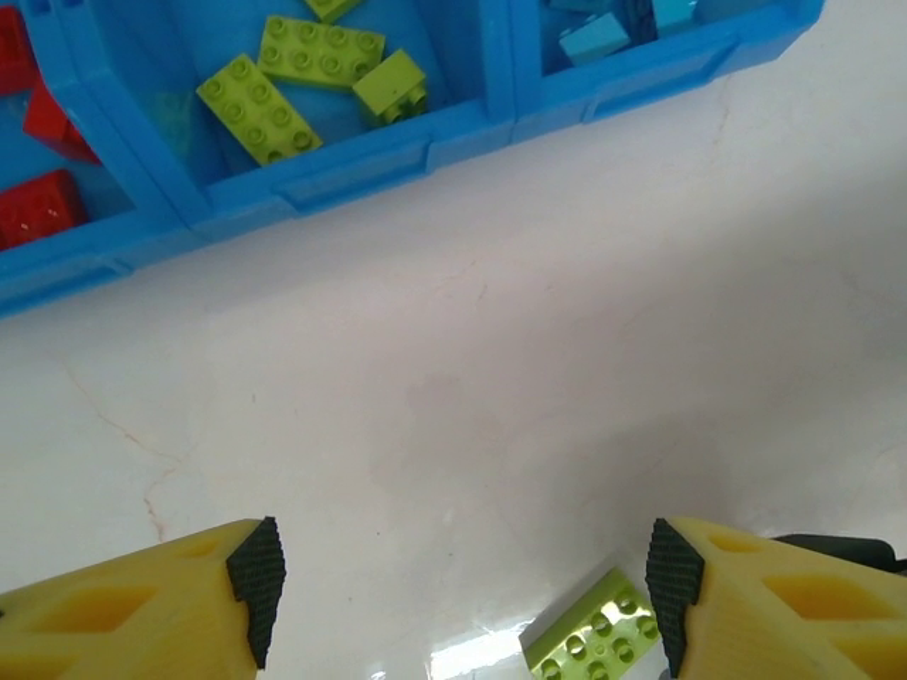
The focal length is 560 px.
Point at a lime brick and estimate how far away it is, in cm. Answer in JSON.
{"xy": [247, 102], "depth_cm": 27.7}
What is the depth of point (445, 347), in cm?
29.2
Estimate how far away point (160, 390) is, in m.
0.28
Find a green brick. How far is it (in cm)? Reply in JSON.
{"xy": [303, 53], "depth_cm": 28.7}
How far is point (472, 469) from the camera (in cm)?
28.6
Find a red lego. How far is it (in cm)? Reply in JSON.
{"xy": [38, 208], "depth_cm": 26.6}
